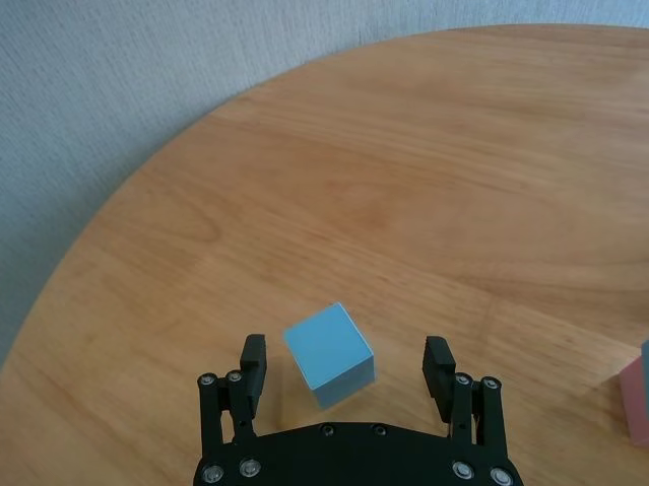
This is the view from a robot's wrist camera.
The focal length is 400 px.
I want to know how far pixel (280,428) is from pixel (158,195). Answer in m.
0.196 meters
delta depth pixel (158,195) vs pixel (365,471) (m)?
0.199 meters
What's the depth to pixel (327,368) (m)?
0.165 meters
